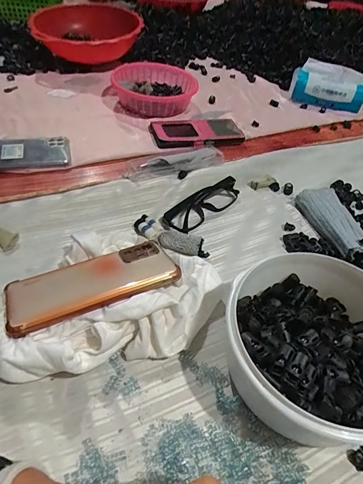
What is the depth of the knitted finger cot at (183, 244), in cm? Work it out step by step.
Opposite edges: (158, 235), (201, 246)
Actual size ≈ 5.6 cm
Size in pixels = √((201 − 158)² + (246 − 235)²) = 44 px
Focal length ≈ 330 px
Depth = focal length × actual size / size in pixels = 330 × 5.6 / 44 = 42.0 cm
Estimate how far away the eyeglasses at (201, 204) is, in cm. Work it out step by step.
Opposite edges: (164, 225), (235, 179)
Actual size ≈ 11.8 cm
Size in pixels = √((235 − 164)² + (225 − 179)²) = 85 px
Depth = focal length × actual size / size in pixels = 330 × 11.8 / 85 = 45.8 cm
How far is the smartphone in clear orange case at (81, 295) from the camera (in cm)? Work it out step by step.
Opposite edges: (5, 314), (169, 256)
Actual size ≈ 17.4 cm
Size in pixels = √((169 − 5)² + (314 − 256)²) = 174 px
Depth = focal length × actual size / size in pixels = 330 × 17.4 / 174 = 33.0 cm
